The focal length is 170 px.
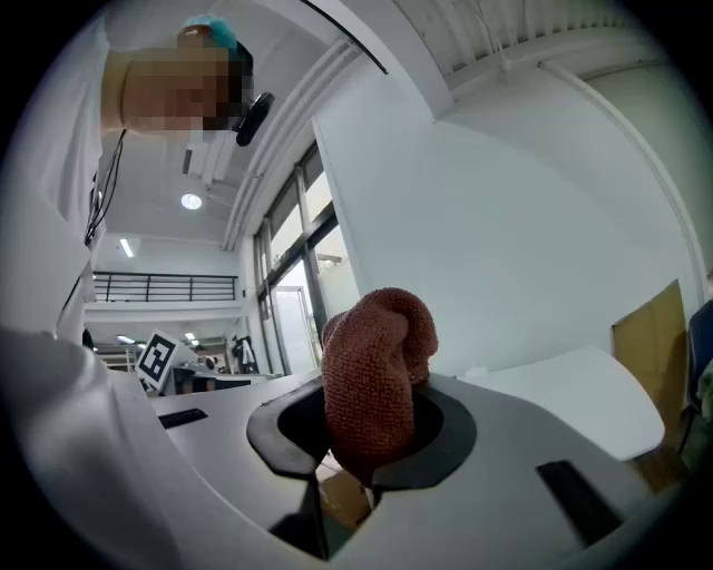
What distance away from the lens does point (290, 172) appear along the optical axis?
3.182 metres

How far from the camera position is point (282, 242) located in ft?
10.969

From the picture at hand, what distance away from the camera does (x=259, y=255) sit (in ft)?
13.992

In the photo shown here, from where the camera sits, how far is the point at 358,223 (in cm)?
136.5

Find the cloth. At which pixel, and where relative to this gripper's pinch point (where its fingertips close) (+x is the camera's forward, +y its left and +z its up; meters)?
(373,374), offset (-0.044, -0.012, 0.016)

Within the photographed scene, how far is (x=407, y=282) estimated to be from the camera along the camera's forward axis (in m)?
1.079

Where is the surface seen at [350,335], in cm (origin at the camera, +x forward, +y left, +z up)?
(7.1, 0.5, -2.4)

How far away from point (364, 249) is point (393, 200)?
16.99 inches

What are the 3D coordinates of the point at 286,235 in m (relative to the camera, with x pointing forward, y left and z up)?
(3.209, 1.538, 0.947)

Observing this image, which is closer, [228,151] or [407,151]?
[407,151]

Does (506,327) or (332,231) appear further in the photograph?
(332,231)

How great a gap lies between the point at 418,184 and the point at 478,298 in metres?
0.824

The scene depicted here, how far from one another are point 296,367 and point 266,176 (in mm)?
4118

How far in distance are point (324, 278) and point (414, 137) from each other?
72.64 inches

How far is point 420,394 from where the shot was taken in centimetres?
6.8

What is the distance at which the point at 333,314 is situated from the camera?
6.848 feet

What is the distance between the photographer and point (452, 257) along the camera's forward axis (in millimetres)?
891

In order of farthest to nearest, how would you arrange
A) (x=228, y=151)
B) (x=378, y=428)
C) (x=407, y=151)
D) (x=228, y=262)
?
(x=228, y=262)
(x=228, y=151)
(x=407, y=151)
(x=378, y=428)
